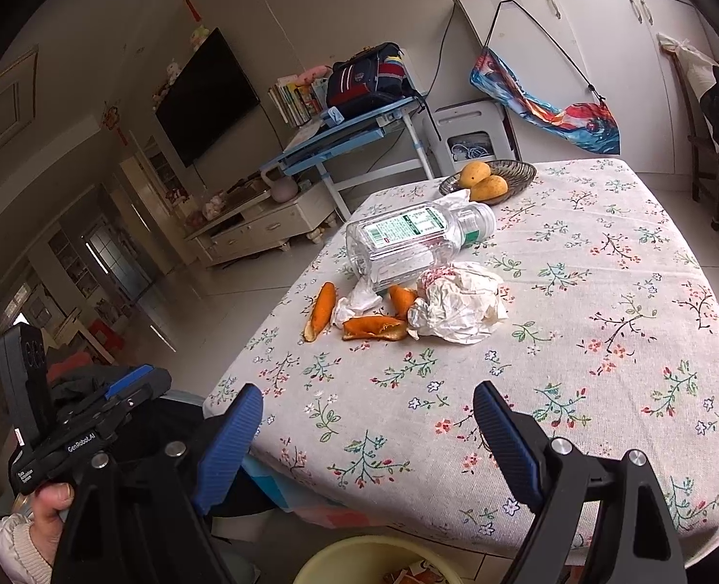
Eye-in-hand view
Q1. Which is nearer in depth, point (x=217, y=462) or point (x=499, y=136)? Format: JSON
A1. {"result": "point (x=217, y=462)"}

Q2. Say the depth of point (x=552, y=246). Give it in m. Format: JSON
A2. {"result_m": 0.246}

Q3. Less than 3 m between the lens and point (x=303, y=66)? Format: JSON
A3. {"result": true}

